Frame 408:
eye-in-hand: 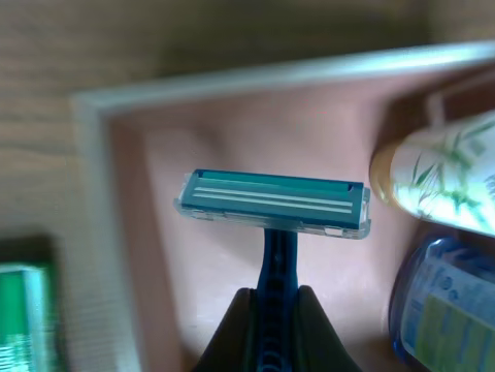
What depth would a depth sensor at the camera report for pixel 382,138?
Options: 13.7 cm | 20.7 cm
20.7 cm

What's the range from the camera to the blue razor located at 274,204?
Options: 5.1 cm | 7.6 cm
7.6 cm

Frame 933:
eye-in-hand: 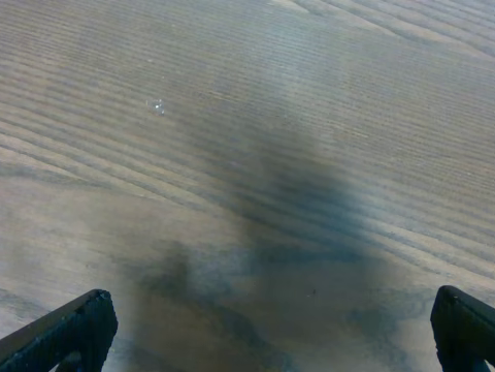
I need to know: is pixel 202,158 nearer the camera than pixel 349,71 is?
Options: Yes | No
Yes

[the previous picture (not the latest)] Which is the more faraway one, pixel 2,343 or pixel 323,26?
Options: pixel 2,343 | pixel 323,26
pixel 323,26

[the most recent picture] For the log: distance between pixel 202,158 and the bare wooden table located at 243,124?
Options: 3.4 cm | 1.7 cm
3.4 cm

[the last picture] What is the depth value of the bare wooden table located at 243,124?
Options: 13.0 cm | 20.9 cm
20.9 cm

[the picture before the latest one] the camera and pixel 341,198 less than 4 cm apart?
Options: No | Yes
No

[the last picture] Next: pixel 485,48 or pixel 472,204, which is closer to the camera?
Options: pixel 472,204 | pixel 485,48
pixel 472,204

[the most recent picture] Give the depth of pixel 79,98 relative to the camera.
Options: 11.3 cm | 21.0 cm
21.0 cm

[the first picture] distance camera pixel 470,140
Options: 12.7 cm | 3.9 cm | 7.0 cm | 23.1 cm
12.7 cm

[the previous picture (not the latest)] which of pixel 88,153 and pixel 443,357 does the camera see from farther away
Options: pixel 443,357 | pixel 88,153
pixel 88,153

